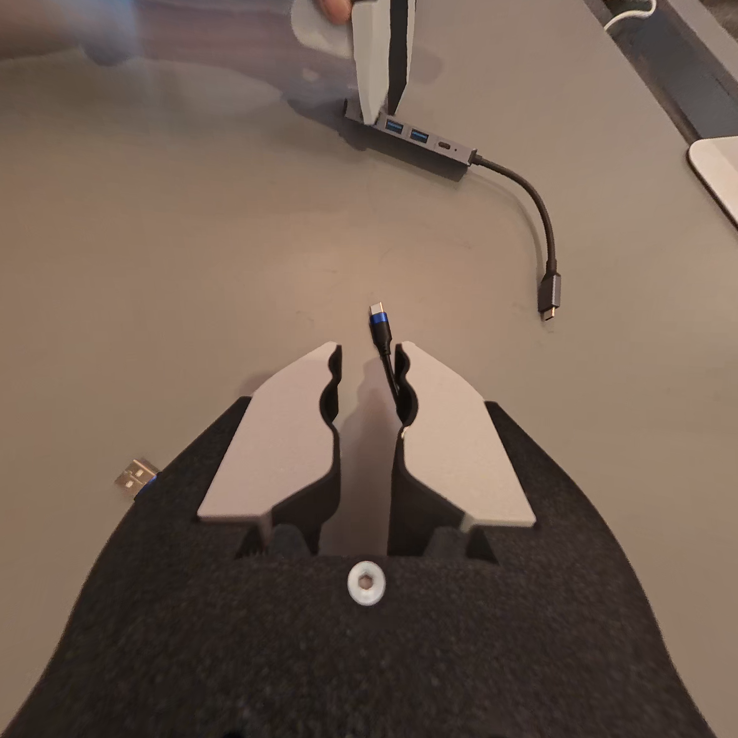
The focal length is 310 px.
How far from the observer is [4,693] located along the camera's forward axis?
0.394 ft

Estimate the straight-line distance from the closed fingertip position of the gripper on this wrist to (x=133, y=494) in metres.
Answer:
0.130

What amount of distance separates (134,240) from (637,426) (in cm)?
33.0

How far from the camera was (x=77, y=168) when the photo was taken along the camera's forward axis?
7.97 inches

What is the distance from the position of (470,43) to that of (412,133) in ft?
0.579

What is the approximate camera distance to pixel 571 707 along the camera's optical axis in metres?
0.038

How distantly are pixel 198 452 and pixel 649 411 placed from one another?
0.248 metres

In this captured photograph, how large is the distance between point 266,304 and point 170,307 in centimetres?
5.4

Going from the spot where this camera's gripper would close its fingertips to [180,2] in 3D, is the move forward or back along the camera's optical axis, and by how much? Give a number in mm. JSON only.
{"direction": "forward", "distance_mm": 126}

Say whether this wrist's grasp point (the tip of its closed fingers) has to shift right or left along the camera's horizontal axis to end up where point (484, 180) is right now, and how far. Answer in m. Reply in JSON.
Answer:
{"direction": "right", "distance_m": 0.091}

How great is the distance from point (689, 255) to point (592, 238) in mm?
81

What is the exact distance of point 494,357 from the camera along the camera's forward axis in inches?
7.64

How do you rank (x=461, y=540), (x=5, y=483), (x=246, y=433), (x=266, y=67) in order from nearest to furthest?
(x=461, y=540), (x=246, y=433), (x=5, y=483), (x=266, y=67)

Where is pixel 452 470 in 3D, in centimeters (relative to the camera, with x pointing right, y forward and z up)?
(2.0, 7.2, -2.4)

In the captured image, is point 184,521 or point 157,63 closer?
point 184,521

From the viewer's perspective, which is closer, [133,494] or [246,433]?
[246,433]

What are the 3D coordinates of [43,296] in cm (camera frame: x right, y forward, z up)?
(-18.2, 17.3, 4.0)

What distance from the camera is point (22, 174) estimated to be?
0.644ft

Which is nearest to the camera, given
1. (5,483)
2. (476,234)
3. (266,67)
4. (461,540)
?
(461,540)

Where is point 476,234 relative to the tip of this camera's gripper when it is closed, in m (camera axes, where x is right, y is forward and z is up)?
(0.077, 0.081, 0.088)

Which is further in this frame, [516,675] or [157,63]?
[157,63]

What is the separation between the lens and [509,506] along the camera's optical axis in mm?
65

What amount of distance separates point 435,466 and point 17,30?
43.1 cm

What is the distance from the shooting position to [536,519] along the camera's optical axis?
6.3cm

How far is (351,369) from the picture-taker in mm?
181

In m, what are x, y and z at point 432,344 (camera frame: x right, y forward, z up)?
(0.039, 0.192, 0.015)

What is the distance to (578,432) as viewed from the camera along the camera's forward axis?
184 mm
